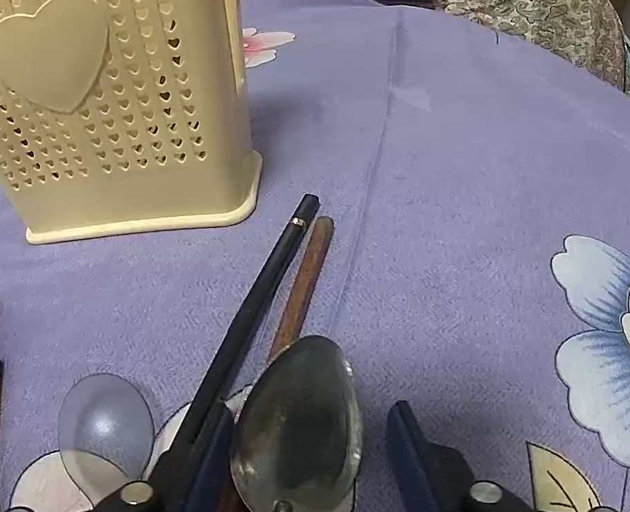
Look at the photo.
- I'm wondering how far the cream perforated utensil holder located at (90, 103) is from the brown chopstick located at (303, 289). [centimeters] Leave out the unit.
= 11.3
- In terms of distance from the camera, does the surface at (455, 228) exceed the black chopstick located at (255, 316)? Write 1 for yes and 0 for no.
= 1
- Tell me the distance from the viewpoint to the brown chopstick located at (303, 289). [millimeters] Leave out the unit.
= 156
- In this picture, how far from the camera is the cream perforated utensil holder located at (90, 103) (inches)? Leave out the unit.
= 5.7
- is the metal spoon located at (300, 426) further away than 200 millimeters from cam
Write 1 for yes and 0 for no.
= 0
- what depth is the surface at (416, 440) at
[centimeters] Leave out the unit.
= 9.2
